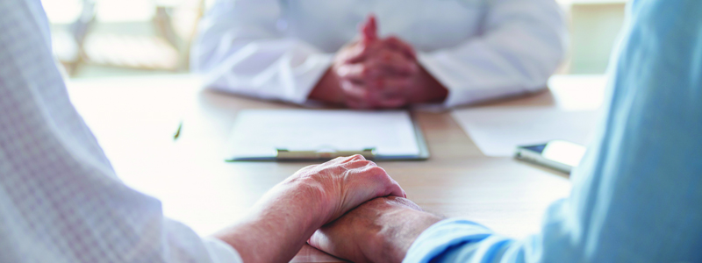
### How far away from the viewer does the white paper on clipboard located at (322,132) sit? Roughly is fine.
78 centimeters.

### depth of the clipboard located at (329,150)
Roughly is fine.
Around 70 centimeters.

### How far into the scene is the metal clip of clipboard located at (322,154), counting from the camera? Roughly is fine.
It's about 69 centimeters away.

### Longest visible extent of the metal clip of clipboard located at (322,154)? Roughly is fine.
It comes to about 11 centimeters.

